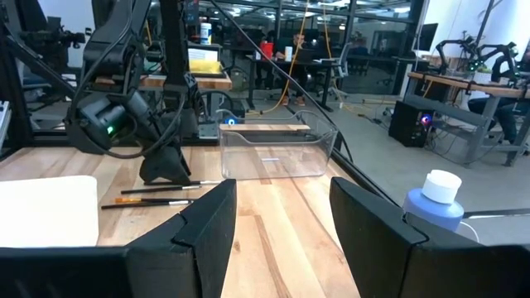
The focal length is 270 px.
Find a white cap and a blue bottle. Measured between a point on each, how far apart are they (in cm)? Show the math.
White cap: at (442, 185), depth ≈ 24.3 cm
Blue bottle: at (431, 204), depth ≈ 25.1 cm
Offset across the image ≈ 2.0 cm
Depth offset = 25.1 − 24.3 = 0.8 cm
Distance = √(offset across the image² + depth offset²) = √(2.0² + 0.8²) = 2.2 cm
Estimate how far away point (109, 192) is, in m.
0.474
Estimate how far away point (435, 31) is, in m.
3.207
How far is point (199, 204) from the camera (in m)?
0.082
